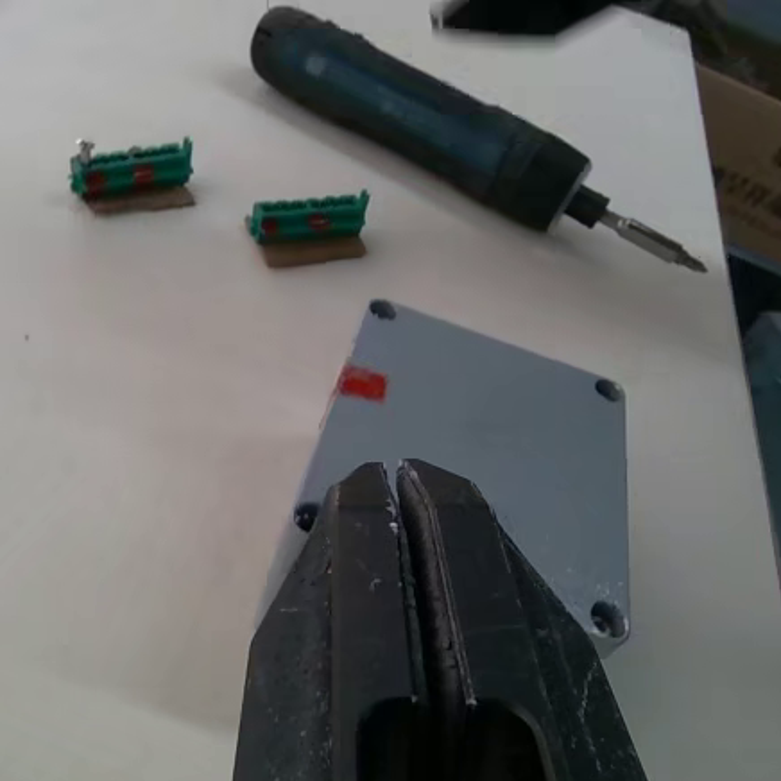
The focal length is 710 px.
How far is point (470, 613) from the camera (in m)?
0.064
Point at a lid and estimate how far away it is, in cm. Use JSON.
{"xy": [486, 459], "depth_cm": 15.9}
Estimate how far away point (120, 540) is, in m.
0.190
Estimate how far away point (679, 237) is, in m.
0.356
